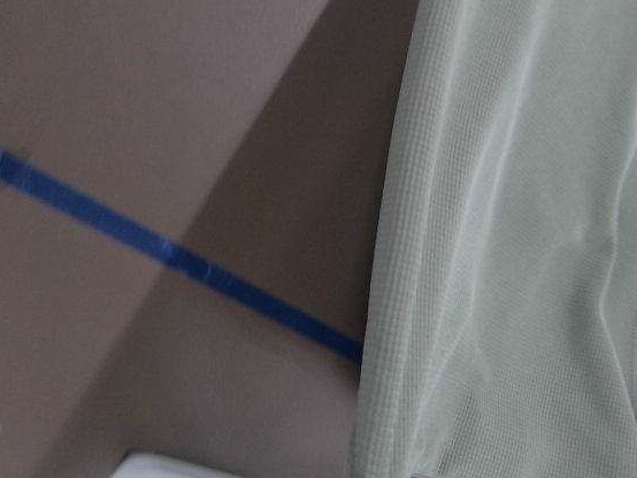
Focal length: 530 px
- the spot at 374,463 depth from viewpoint: 162 millimetres
- the spot at 20,382 depth from viewpoint: 208 millimetres
- the spot at 288,433 depth from viewpoint: 268 millimetres
- the spot at 100,33 depth from viewpoint: 195 millimetres
- the spot at 220,272 depth from viewpoint: 234 millimetres
